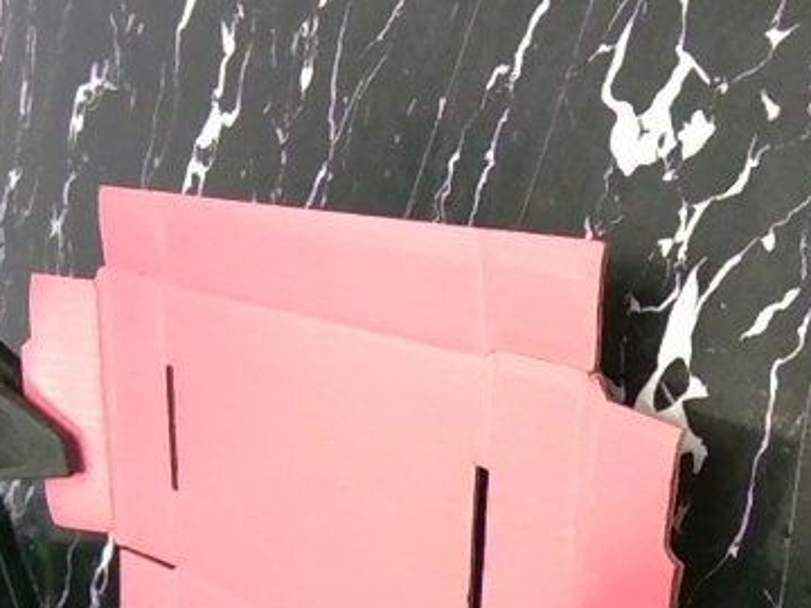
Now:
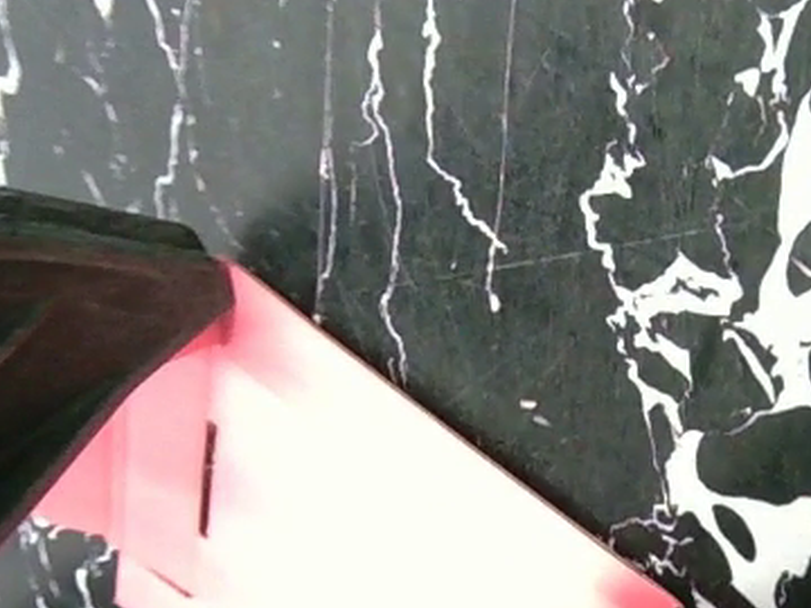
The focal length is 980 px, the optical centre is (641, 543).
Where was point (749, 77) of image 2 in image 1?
[665, 244]
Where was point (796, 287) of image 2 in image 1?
[659, 404]
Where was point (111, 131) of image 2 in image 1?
[279, 170]
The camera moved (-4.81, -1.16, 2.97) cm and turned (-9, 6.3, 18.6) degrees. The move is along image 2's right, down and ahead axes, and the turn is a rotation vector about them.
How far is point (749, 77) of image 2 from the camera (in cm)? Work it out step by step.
Same point in image 1: (665, 244)
Lens distortion: small
Without the rotation = (665, 244) rotated by (9, -6.3, -18.6) degrees = (427, 92)
Shift in x = 427 - 749 = -322 px
Pixels from centre = 427 - 641 = -214 px
Depth = (focal length * move right - pixels from centre * move ahead) / shift = (980 * (-4.81) - (-214) * 2.97) / (-322) = (-4713.8 - (-635.58)) / (-322) = -4078.22 / (-322) = 12.7 cm
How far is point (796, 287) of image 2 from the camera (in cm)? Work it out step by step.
Same point in image 1: (659, 404)
Lens distortion: small
Without the rotation = (659, 404) rotated by (9, -6.3, -18.6) degrees = (479, 263)
Shift in x = 479 - 796 = -317 px
Pixels from centre = 479 - 641 = -162 px
Depth = (focal length * move right - pixels from centre * move ahead) / shift = (980 * (-4.81) - (-162) * 2.97) / (-317) = (-4713.8 - (-481.14)) / (-317) = -4232.66 / (-317) = 13.4 cm
